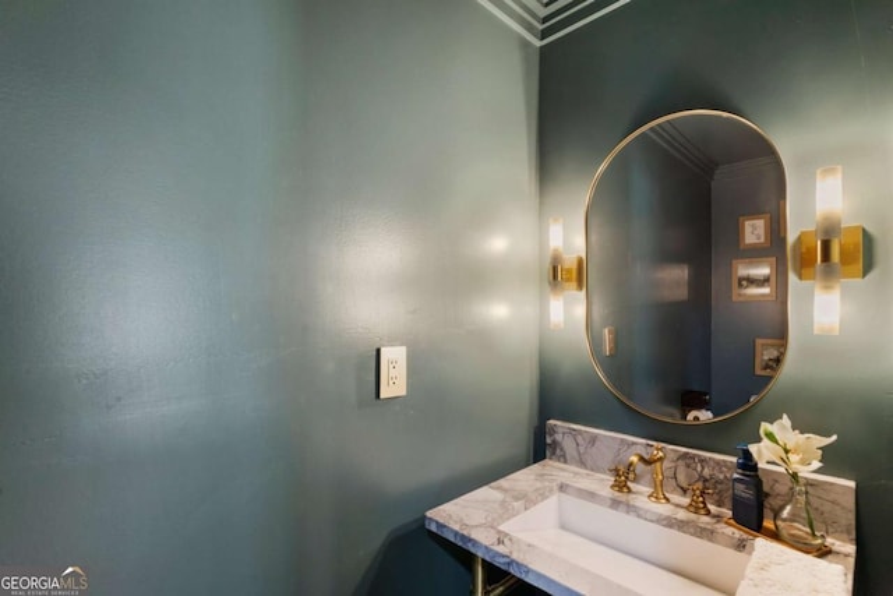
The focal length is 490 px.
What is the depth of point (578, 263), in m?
1.416
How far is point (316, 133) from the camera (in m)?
0.991
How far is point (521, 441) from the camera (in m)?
1.439
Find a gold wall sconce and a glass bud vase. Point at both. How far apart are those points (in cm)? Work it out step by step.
Gold wall sconce: at (829, 251), depth: about 101.7 cm
Glass bud vase: at (800, 519), depth: about 98.8 cm
Difference in the image plane: about 54.6 cm
Depth difference = 101.7 - 98.8 = 2.9 cm
Straight-line distance = sqrt(difference in the image plane^2 + depth difference^2) = sqrt(54.6^2 + 2.9^2) = 54.7 cm
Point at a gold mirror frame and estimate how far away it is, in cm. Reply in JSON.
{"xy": [589, 279], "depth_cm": 139.8}
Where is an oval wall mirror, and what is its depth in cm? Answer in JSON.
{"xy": [687, 267], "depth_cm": 121.7}
